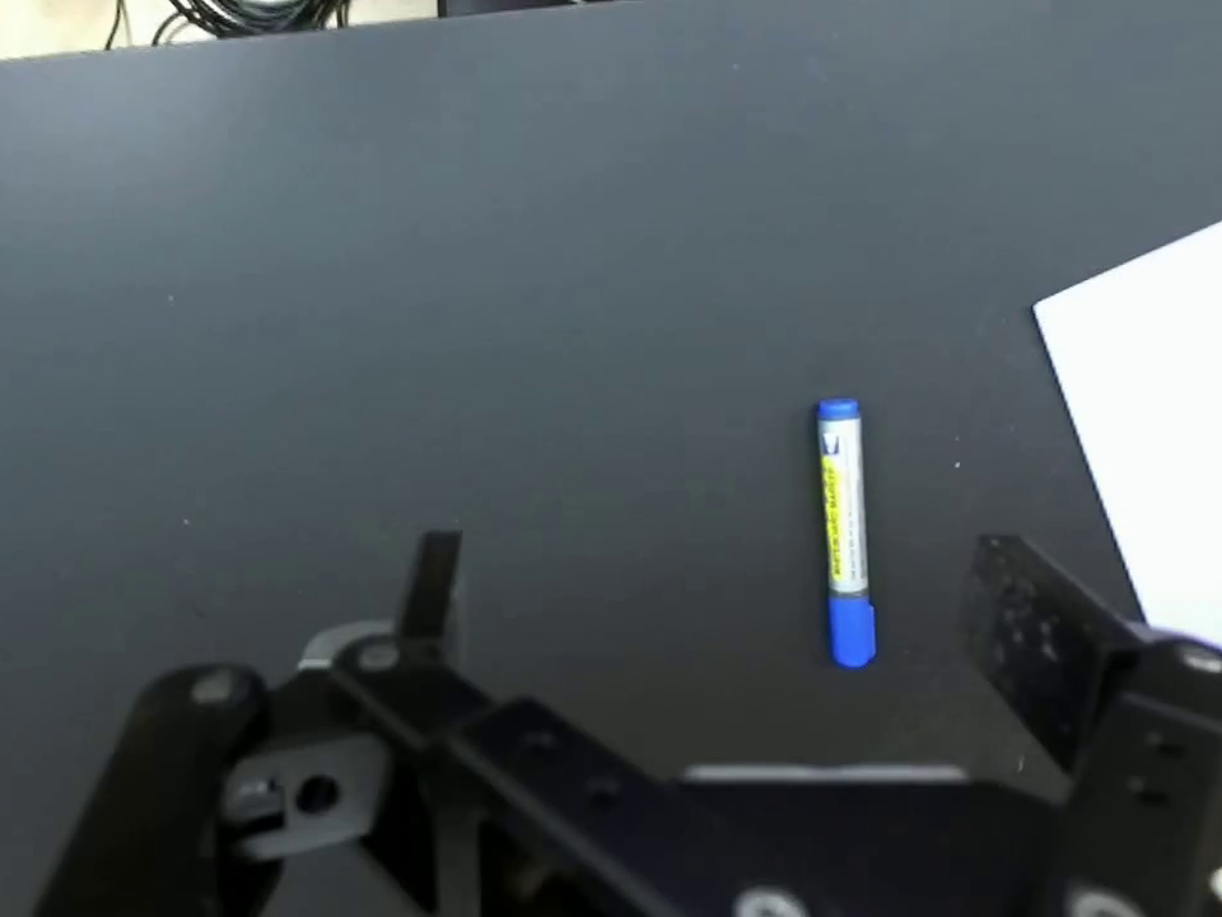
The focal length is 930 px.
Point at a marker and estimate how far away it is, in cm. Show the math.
Position in the image: (839, 409)
Edge pixels: (835, 398), (854, 667)
Size in the image = sqrt((854 - 835)^2 + (667 - 398)^2) = 270 px
Actual size ≈ 13.4 cm
Distance from the camera = focal length * actual size / size in the image = 930 * 13.4 / 270 = 46.2 cm
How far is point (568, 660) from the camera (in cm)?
47.6
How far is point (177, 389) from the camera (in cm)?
46.0
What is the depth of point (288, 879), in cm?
52.6
